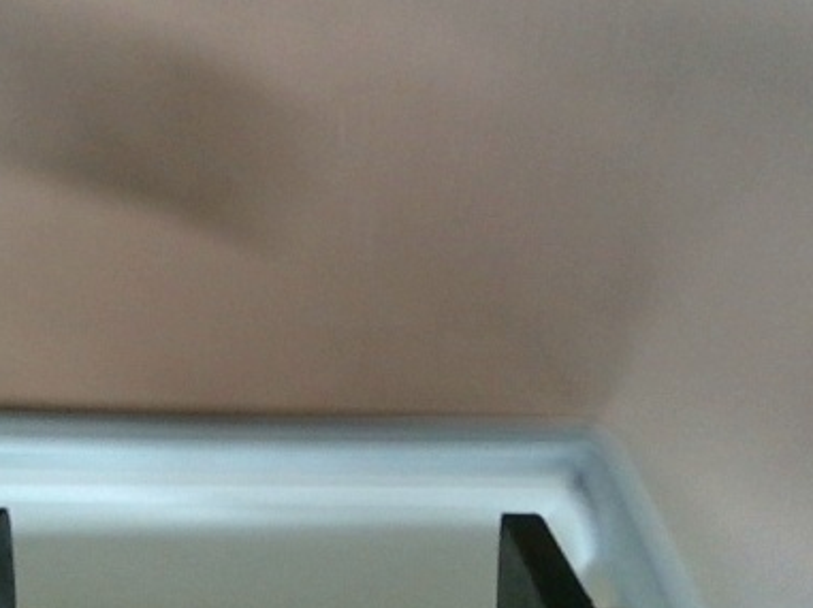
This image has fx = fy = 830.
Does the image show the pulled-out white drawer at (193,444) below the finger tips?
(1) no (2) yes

1

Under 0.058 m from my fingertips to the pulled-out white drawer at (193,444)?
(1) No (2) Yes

1

